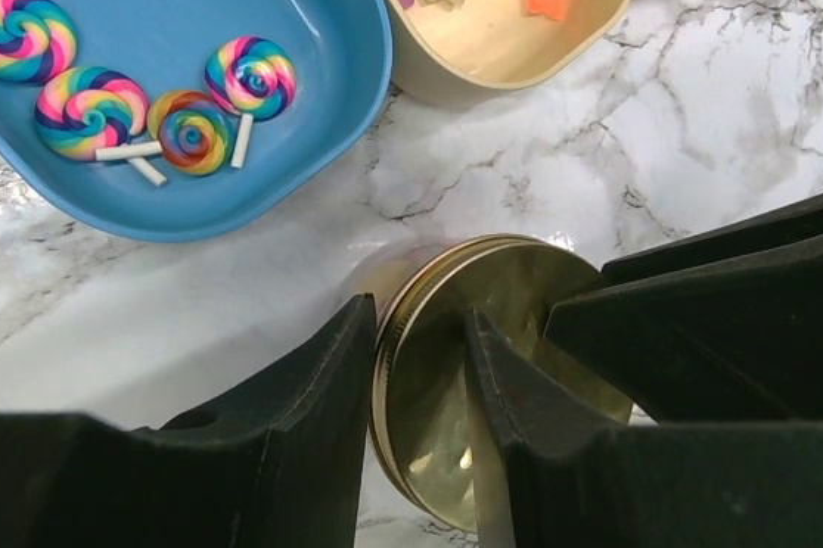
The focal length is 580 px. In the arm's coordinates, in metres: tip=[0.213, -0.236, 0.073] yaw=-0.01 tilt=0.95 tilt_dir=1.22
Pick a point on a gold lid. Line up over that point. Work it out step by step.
Gold lid: pixel (508, 276)
Spot straight below the gripper: (417, 323)
Gap right in the image ≈ 0.025 m
Gap up in the image ≈ 0.011 m
Image right, in the arm's axes = (cos(yaw), sin(yaw)) = (cos(-0.01), sin(-0.01)) = (1.000, -0.010)
Image up, in the arm's axes = (-sin(yaw), cos(yaw)) = (0.010, 1.000)
Move = gap right * image right + gap up * image up = 0.025 * (1.000, -0.010) + 0.011 * (0.010, 1.000) = (0.025, 0.011) m
Target = tip + move = (0.213, -0.236) + (0.025, 0.011) = (0.238, -0.225) m
Length of the move = sqrt(0.025^2 + 0.011^2) = 0.027 m
Lined up before moving (within 0.02 m)? 0.027 >= 0.02, so no
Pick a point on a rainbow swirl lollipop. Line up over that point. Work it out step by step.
Rainbow swirl lollipop: pixel (19, 36)
Spot straight below the gripper: (417, 323)
Gap right in the image ≈ -0.096 m
Gap up in the image ≈ 0.077 m
Image right, in the arm's axes = (cos(yaw), sin(yaw)) = (cos(-0.01), sin(-0.01)) = (1.000, -0.010)
Image up, in the arm's axes = (-sin(yaw), cos(yaw)) = (0.010, 1.000)
Move = gap right * image right + gap up * image up = -0.096 * (1.000, -0.010) + 0.077 * (0.010, 1.000) = (-0.095, 0.078) m
Target = tip + move = (0.213, -0.236) + (-0.095, 0.078) = (0.118, -0.158) m
Length of the move = sqrt((-0.095)^2 + 0.078^2) = 0.123 m
Lined up before moving (within 0.02 m)? 0.123 >= 0.02, so no
